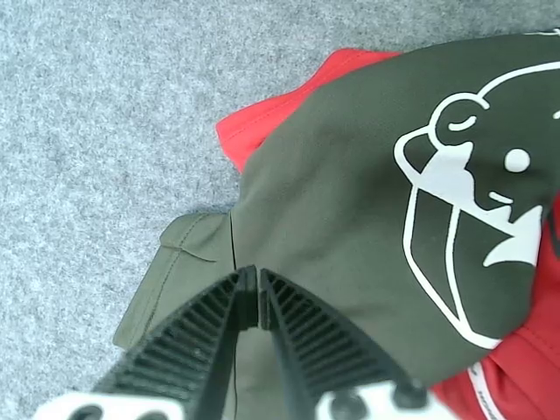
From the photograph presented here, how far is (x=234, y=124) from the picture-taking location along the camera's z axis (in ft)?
0.77

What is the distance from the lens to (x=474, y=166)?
177 millimetres

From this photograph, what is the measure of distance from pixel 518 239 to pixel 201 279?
0.17 m

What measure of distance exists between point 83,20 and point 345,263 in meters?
0.23

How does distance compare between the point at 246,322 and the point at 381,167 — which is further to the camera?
the point at 381,167

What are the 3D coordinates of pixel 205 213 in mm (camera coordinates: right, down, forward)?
(-46, 1, 248)

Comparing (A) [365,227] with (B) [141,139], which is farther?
(B) [141,139]

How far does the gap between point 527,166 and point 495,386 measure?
0.314 ft

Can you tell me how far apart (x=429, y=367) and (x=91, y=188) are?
232 millimetres

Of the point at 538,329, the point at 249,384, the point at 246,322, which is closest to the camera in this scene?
the point at 246,322

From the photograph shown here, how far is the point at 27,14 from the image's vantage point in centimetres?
26.8

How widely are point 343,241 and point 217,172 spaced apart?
0.326 ft

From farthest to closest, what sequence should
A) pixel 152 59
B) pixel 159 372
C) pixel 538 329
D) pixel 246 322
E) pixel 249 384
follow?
pixel 152 59
pixel 249 384
pixel 538 329
pixel 246 322
pixel 159 372

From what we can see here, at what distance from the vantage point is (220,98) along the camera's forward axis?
0.25 m

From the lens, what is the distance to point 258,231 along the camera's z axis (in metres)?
0.21

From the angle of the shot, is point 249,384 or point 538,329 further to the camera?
point 249,384

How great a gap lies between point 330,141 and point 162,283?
0.464ft

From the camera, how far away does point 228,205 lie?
256mm

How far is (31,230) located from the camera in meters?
0.28

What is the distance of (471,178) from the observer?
179 mm

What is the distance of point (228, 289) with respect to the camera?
0.403 ft

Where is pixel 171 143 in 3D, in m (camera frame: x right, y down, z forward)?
(-0.070, -0.044, 0.259)

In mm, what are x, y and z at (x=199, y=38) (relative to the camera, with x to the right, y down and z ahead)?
(-50, -109, 251)
